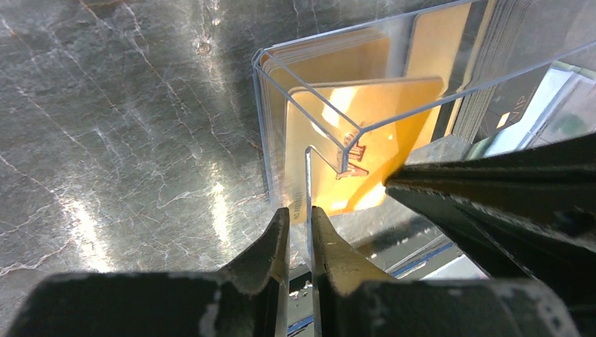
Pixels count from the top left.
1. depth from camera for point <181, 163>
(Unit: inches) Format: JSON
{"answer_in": 5.3}
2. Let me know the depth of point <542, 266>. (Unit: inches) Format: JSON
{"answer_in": 4.5}
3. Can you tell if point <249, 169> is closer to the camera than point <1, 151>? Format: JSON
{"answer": false}
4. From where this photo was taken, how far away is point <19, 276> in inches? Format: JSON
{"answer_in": 5.0}
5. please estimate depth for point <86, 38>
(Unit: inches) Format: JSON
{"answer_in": 3.7}
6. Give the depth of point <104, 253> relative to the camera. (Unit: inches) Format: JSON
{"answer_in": 5.6}
